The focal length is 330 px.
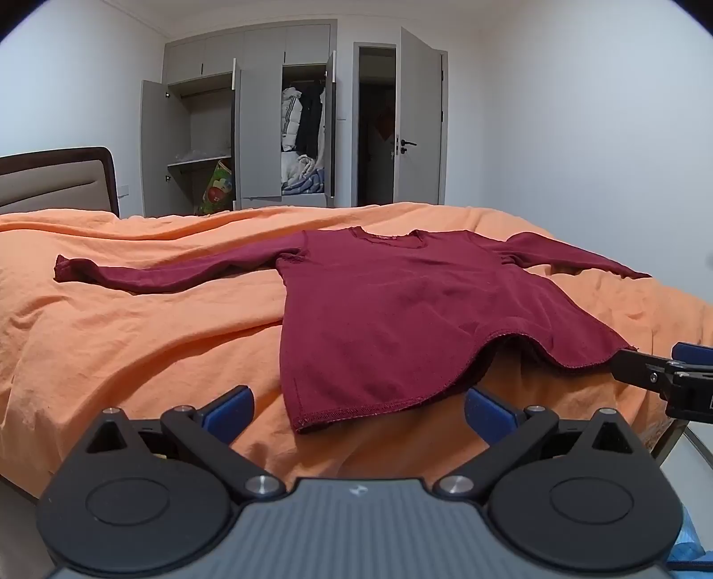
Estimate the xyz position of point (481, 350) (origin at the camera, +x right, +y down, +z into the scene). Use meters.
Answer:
(0.102, 0.033, 0.252)

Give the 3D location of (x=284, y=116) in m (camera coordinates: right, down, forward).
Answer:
(-0.669, -1.893, 2.802)

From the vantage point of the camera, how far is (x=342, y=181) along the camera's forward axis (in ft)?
9.913

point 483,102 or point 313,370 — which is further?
point 483,102

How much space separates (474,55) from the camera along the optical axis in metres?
2.359

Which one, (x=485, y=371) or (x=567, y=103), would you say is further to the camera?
(x=567, y=103)

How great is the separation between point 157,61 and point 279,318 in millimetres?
3656

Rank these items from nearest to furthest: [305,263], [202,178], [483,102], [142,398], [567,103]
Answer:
[142,398] < [305,263] < [567,103] < [483,102] < [202,178]

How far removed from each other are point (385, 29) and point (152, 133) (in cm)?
247.1

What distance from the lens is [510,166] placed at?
232.0 cm

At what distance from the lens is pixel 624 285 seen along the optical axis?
45.6 cm

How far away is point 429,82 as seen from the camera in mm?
2384

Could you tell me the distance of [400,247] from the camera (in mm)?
607

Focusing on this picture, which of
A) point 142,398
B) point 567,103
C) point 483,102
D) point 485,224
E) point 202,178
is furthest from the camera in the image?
point 202,178

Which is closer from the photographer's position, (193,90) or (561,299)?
(561,299)

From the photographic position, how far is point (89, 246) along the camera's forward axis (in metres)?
0.456

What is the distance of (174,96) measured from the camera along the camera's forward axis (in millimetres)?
2677

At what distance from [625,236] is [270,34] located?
10.758ft

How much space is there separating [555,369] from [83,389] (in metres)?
0.427

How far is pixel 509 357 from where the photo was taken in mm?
281

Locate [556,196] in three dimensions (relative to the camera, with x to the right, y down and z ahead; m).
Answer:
(1.322, -0.740, 1.771)

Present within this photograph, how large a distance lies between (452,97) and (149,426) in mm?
3431

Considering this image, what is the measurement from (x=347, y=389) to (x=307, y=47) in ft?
10.741
